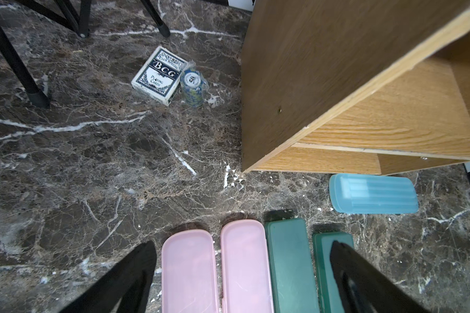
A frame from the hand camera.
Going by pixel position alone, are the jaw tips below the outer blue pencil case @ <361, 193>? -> Yes.
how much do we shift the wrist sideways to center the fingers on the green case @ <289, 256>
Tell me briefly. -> Looks like 7.1 centimetres right.
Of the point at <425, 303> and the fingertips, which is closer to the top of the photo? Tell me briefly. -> The fingertips are closer to the top edge than the point at <425, 303>.
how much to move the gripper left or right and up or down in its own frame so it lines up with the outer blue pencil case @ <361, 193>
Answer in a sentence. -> The gripper should go 23.5 centimetres right and 14.5 centimetres down.
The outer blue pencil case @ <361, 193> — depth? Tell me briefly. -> Looks like 35.9 centimetres.
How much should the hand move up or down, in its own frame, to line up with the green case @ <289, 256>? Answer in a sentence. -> The up/down move of the end effector in its own frame that lines it up with the green case @ <289, 256> is 18.2 centimetres down.
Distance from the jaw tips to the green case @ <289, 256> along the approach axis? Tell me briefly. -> 12.1 centimetres in the pointing direction.
